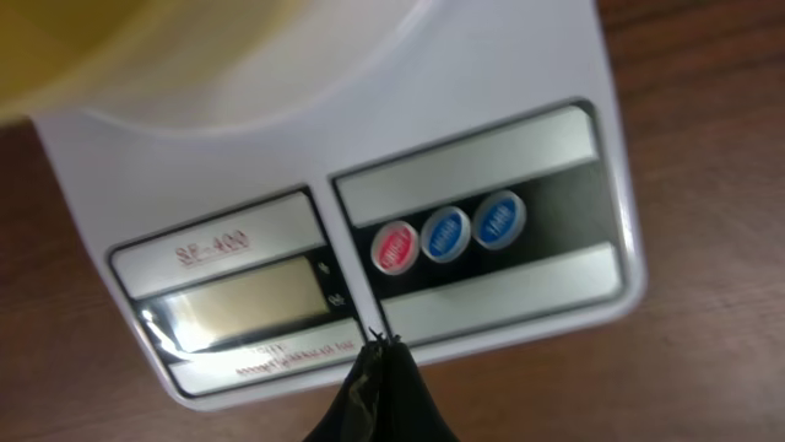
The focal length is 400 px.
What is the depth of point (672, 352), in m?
0.124
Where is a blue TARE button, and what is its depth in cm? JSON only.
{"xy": [499, 216], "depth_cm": 10.5}
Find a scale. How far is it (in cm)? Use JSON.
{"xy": [407, 208], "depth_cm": 10.7}
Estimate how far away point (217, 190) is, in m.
0.110
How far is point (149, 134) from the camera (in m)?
0.108
